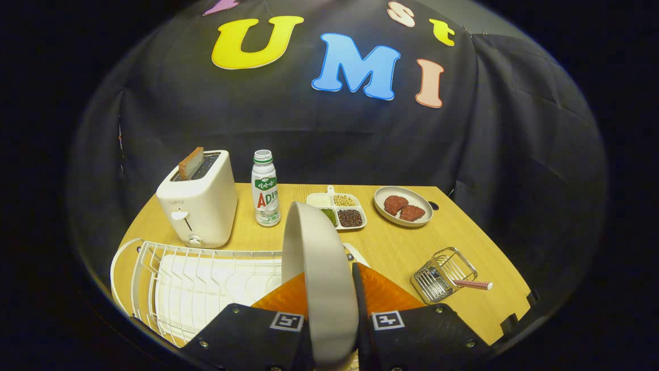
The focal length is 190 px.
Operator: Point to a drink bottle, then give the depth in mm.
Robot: <265, 189>, 345 mm
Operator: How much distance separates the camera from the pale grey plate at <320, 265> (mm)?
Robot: 87 mm
